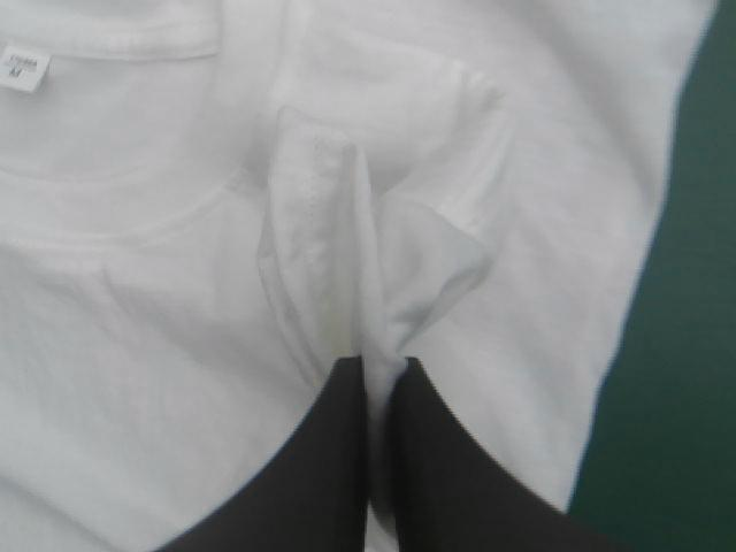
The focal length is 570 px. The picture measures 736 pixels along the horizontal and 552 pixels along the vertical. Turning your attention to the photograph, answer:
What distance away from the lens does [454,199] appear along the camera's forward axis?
17.1cm

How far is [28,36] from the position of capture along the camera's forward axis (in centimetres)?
20.2

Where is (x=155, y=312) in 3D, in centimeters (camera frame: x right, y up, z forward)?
(-7.8, -2.3, 21.0)

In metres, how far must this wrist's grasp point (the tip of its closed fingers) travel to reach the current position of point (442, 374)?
0.070

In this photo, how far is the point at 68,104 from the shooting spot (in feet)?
0.673

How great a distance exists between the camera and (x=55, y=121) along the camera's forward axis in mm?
207

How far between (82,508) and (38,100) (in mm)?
158

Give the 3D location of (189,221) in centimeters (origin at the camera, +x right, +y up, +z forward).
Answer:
(-6.5, 1.0, 20.7)

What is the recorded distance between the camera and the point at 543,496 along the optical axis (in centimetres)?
18.9

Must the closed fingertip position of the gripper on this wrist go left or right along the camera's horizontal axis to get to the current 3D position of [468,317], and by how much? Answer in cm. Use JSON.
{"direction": "right", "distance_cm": 3.2}

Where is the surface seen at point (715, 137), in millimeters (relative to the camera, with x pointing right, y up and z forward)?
(99, 32, 163)

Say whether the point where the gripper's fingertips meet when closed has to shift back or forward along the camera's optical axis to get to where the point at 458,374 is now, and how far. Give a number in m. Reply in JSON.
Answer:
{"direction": "forward", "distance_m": 0.065}

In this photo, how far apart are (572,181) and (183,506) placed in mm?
189

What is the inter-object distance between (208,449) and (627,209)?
17.1cm

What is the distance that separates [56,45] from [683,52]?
0.661 ft

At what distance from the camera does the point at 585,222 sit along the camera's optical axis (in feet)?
0.576

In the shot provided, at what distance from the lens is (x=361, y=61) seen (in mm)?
184

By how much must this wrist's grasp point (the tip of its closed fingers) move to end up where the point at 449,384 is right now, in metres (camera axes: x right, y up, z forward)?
(0.026, -0.012, 0.065)

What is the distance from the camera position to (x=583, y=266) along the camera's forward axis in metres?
0.177

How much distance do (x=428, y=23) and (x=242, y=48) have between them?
0.063 metres

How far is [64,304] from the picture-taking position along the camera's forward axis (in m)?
0.219

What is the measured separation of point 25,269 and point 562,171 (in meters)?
0.196
